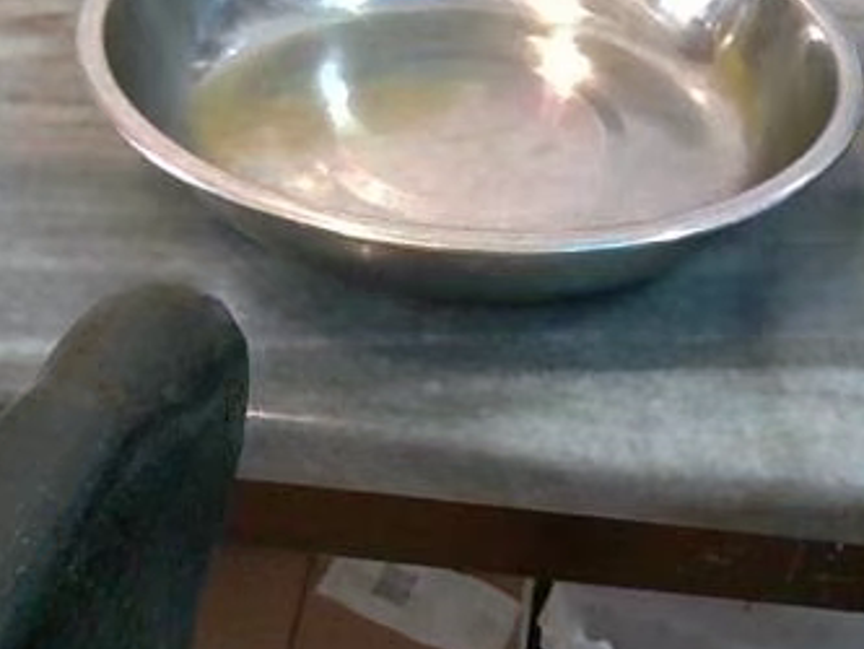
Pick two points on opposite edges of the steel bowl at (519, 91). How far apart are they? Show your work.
Real span ≈ 14.7 cm
Opposite edges: (81, 61), (860, 116)
Span in pixels = √((860 - 81)² + (116 - 61)²) = 781 px
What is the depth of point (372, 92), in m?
0.247
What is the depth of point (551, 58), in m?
0.261
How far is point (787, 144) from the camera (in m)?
0.216
